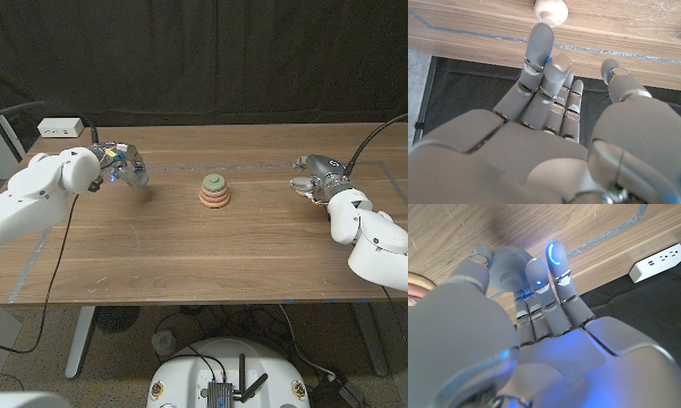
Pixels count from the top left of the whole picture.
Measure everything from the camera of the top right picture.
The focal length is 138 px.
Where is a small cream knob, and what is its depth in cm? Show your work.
Location: (550, 7)
Opposite edges: (535, 2), (566, 18)
Span in the image = √((566 − 535)² + (18 − 2)²) = 35 px
True span ≈ 4.9 cm
Depth = focal length × true span ÷ span in the image = 138 × 4.9 ÷ 35 = 19.3 cm
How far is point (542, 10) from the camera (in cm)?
19.9
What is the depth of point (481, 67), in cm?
56.7
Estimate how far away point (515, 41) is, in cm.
34.5
